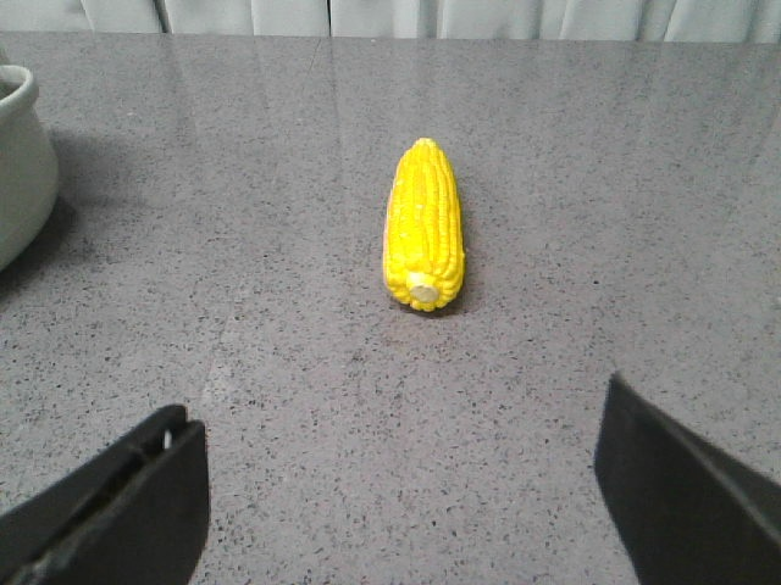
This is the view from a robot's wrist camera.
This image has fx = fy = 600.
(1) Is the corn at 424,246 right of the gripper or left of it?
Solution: Right
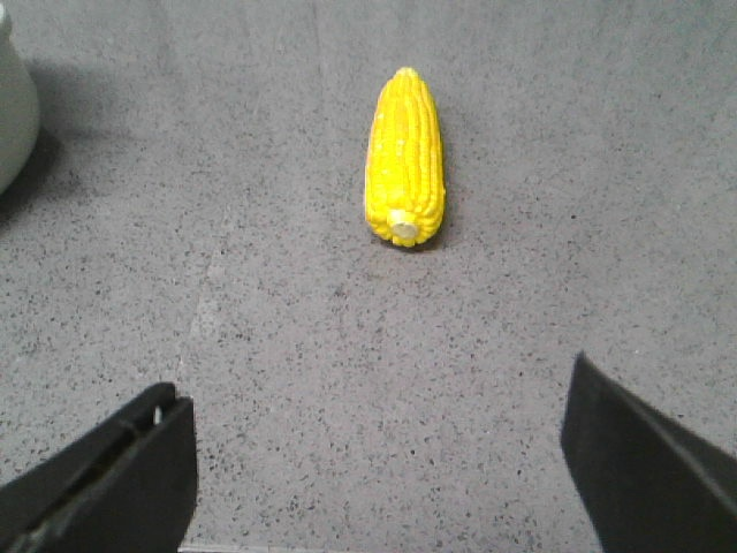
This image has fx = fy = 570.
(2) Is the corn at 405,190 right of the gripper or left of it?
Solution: Right
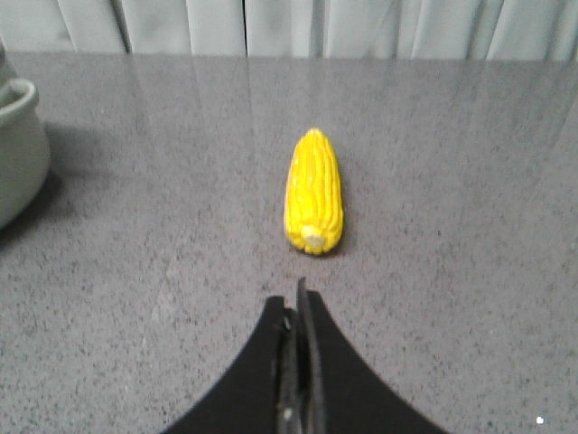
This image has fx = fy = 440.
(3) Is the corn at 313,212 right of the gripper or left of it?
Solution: Right
